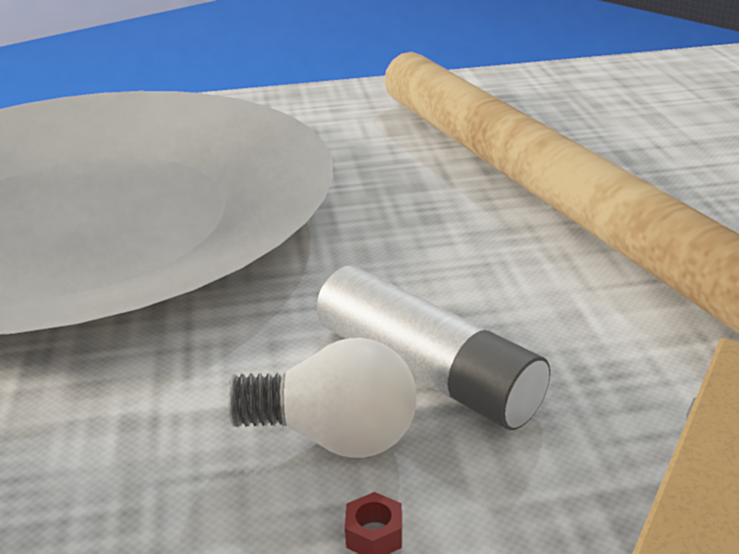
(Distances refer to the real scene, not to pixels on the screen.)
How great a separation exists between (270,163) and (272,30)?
3351 millimetres

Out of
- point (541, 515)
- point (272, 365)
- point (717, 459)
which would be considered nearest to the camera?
point (717, 459)

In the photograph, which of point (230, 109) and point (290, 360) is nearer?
point (290, 360)

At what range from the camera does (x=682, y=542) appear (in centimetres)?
11.3

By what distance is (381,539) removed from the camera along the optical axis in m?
0.194

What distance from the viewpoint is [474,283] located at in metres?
0.295

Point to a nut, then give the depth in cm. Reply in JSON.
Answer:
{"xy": [370, 513], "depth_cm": 20.5}

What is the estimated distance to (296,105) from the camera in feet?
1.456

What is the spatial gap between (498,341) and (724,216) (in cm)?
14.3

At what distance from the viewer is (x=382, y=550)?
7.73 inches

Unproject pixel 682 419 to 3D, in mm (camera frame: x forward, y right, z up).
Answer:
(233, 83, -38)

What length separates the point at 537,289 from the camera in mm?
290

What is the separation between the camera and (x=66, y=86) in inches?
120.66

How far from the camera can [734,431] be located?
0.426 ft

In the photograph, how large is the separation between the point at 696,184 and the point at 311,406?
0.212m

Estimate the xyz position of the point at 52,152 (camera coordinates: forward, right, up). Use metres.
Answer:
(0.386, -0.139, 0.055)

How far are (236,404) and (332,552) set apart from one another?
44mm

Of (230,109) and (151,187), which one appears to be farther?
(230,109)
